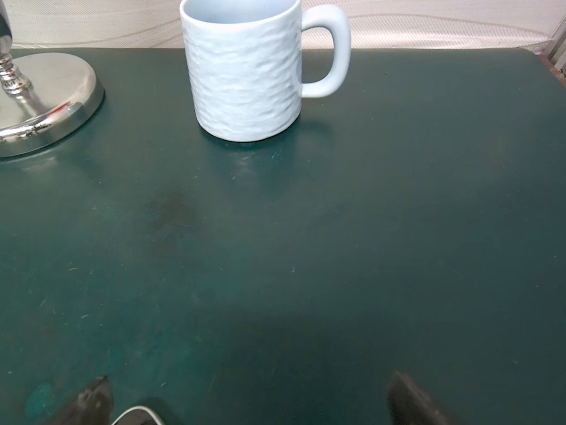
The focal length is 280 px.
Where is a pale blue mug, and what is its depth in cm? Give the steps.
Position in the image: (246, 69)
Opposite edges: (187, 65), (349, 65)
Span in the image = 349 - 187 = 162 px
True span ~ 14.0 cm
Distance from the camera = focal length * true span / span in the image = 280 * 14.0 / 162 = 24.2 cm
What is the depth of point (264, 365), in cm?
15.4
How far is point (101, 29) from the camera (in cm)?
41.0
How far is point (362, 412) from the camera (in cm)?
14.0
